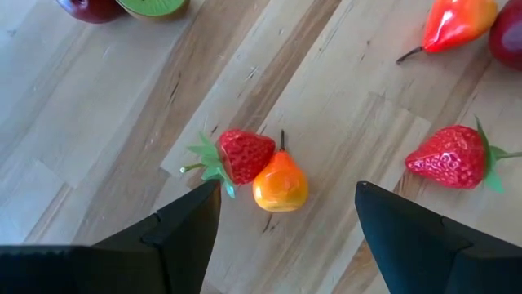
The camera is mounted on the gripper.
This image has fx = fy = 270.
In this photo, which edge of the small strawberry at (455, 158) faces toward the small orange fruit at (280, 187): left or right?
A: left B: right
A
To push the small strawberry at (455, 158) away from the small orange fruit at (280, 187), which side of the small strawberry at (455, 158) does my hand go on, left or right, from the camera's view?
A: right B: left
B
